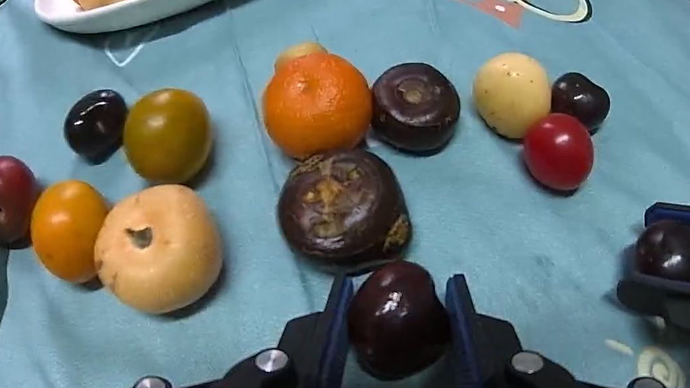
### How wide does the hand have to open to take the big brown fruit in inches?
Looks like 1.7 inches.

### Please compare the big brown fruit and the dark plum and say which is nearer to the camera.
The dark plum is closer.

